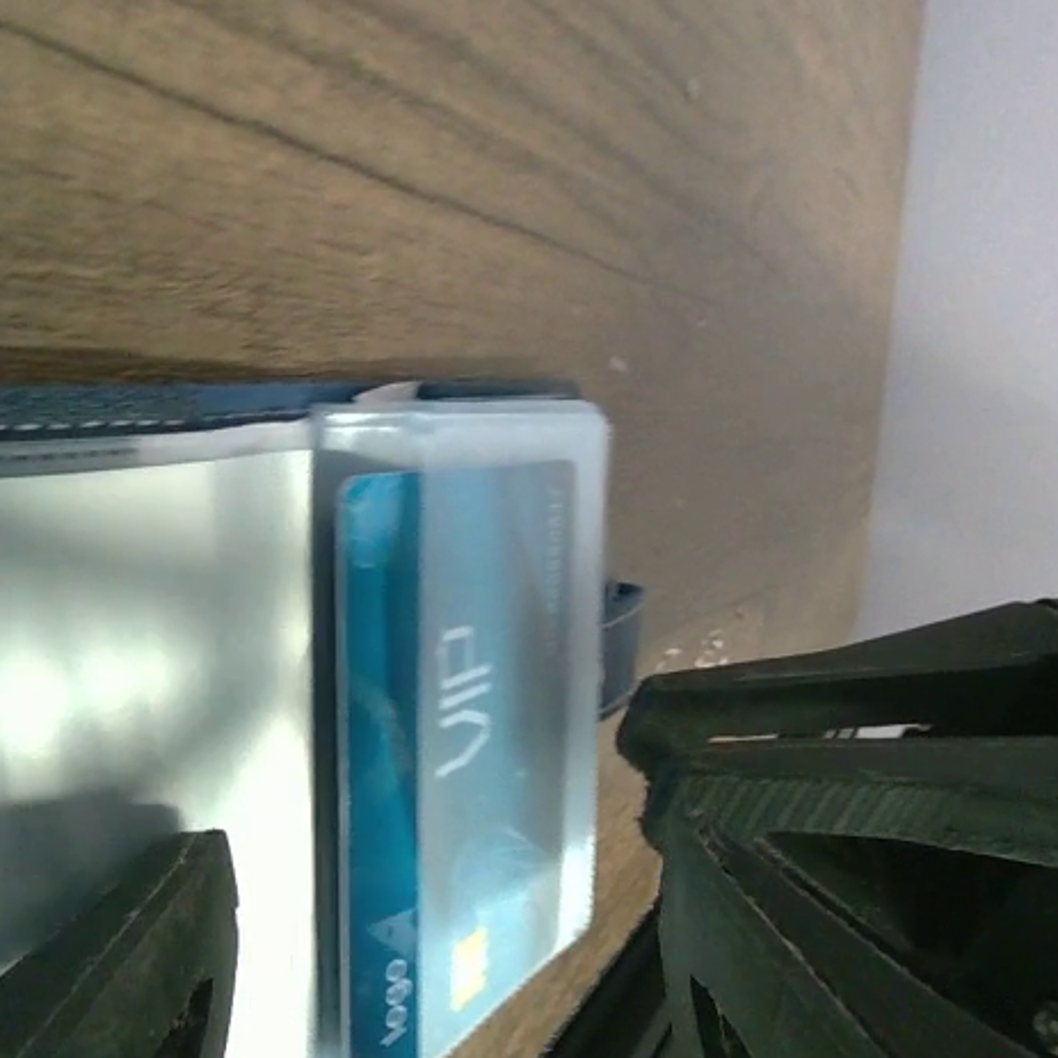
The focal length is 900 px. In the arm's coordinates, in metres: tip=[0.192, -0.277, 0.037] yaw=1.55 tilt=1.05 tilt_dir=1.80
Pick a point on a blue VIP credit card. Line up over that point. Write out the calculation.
Blue VIP credit card: pixel (451, 558)
Where the gripper would land: (301, 833)
Error right in the image: about 0.026 m
Error up in the image: about 0.029 m
Image right, in the arm's axes = (cos(yaw), sin(yaw)) = (cos(1.55), sin(1.55)) = (0.021, 1.000)
Image up, in the arm's axes = (-sin(yaw), cos(yaw)) = (-1.000, 0.021)
Move = error right * image right + error up * image up = 0.026 * (0.021, 1.000) + 0.029 * (-1.000, 0.021) = (-0.028, 0.027) m
Goal = tip + move = (0.192, -0.277) + (-0.028, 0.027) = (0.164, -0.250) m
Length of the move = sqrt((-0.028)^2 + 0.027^2) = 0.039 m
Already lined up (within 0.02 m)? 0.039 >= 0.02, so no
